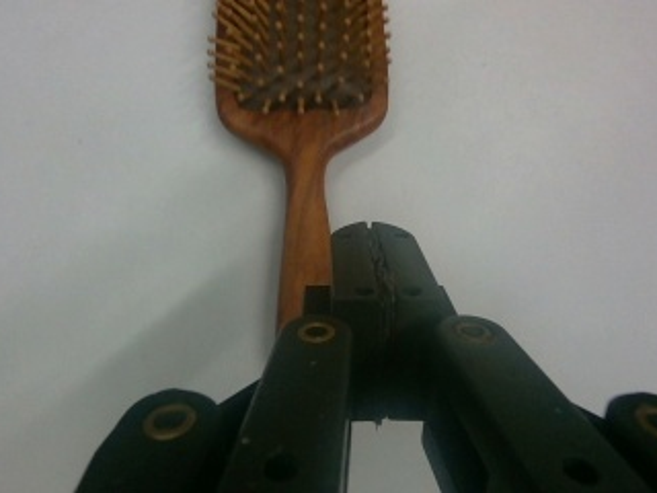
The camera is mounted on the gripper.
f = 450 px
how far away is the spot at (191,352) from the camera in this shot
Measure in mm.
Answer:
about 200 mm
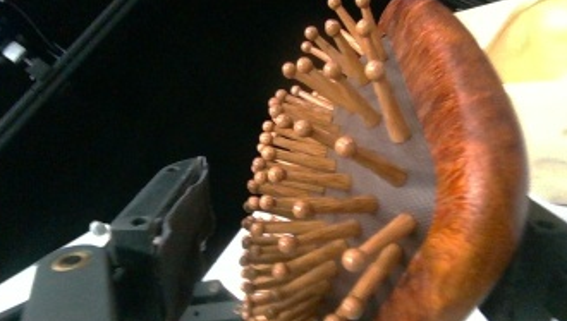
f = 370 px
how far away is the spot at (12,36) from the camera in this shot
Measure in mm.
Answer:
about 893 mm
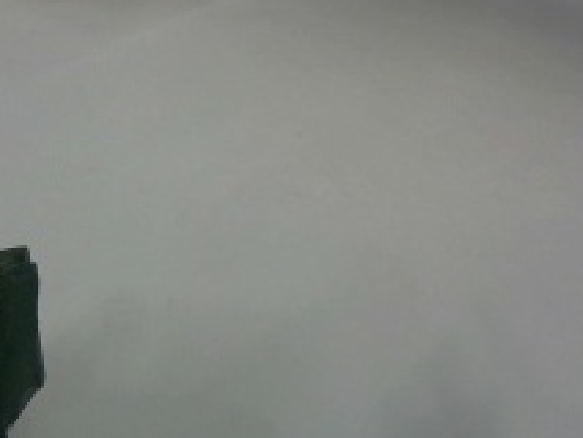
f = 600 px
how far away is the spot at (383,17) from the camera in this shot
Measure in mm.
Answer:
about 285 mm
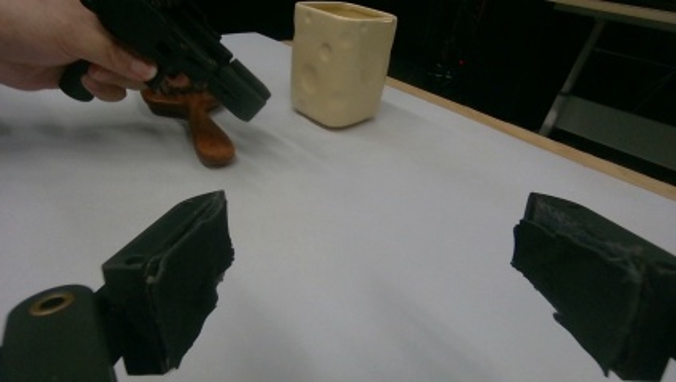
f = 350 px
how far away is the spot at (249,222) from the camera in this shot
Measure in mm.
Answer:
about 237 mm
